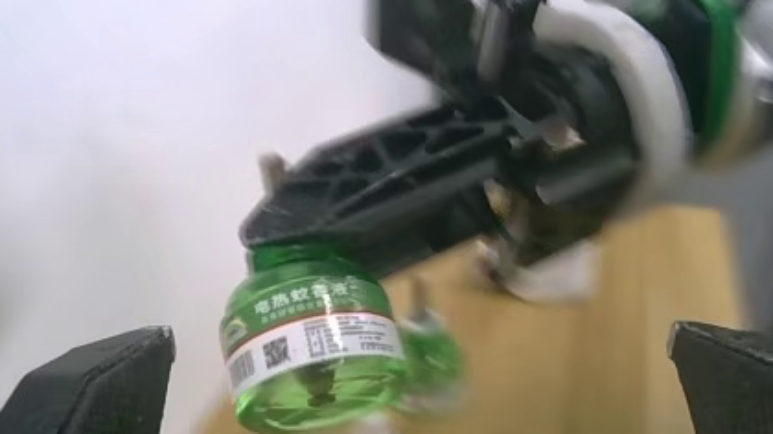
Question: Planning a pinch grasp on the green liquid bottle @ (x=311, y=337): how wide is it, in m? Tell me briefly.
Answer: Best guess: 0.04m.

